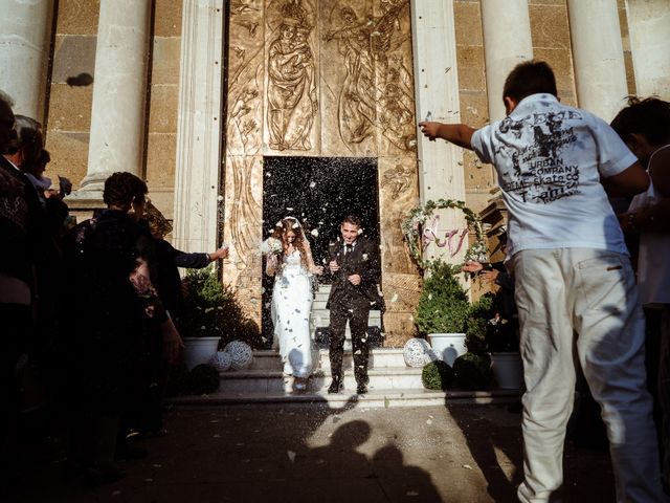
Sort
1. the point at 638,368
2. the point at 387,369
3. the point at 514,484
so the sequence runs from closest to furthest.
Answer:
the point at 638,368, the point at 514,484, the point at 387,369

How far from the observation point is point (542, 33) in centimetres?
937

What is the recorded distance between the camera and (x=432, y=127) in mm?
2617

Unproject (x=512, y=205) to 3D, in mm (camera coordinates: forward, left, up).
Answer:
(2404, -869, 223)

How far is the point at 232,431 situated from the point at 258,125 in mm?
5877

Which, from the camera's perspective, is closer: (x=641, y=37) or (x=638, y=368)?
(x=638, y=368)

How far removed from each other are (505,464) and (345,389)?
302cm

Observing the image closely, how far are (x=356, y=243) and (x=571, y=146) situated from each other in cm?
429

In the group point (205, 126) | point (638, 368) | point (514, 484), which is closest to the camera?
point (638, 368)

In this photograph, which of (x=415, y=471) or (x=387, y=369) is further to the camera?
(x=387, y=369)

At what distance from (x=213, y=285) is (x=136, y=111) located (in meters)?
3.29

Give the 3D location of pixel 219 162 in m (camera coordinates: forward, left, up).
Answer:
(8.30, 1.95, 1.49)

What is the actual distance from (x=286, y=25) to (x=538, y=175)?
7.97 meters

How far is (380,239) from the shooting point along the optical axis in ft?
28.8

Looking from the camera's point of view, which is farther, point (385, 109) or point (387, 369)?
point (385, 109)

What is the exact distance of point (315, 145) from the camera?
888 centimetres

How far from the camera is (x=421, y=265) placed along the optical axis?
26.4 feet

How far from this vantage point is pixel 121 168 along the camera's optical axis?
7.52 metres

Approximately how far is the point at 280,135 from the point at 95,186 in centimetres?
323

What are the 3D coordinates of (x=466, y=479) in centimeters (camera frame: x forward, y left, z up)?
(310, -83, -144)

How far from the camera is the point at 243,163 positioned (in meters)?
8.71

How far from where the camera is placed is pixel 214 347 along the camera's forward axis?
645 cm

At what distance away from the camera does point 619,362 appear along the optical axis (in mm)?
2027
